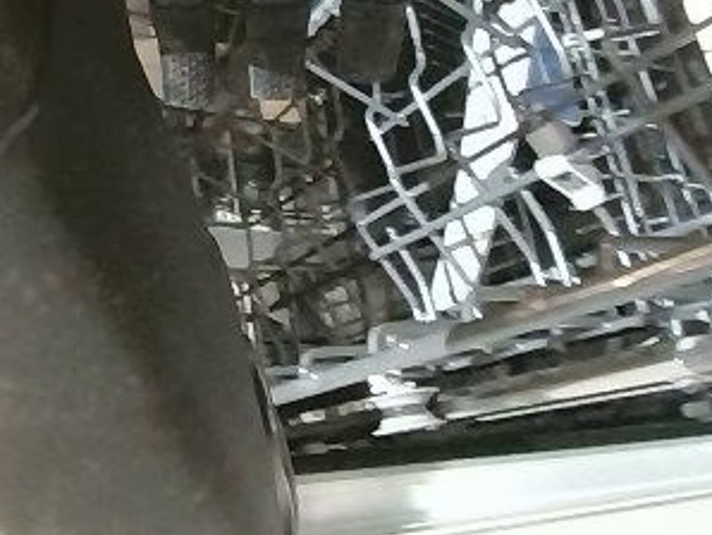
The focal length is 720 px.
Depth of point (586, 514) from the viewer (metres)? Around 0.340 metres.
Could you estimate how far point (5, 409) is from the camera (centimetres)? I'd say 5.7 centimetres.
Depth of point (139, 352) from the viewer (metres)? Depth: 0.060 metres.
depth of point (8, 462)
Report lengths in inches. About 2.4 inches from the camera.
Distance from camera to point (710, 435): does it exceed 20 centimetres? Yes.
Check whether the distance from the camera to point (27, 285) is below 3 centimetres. No.
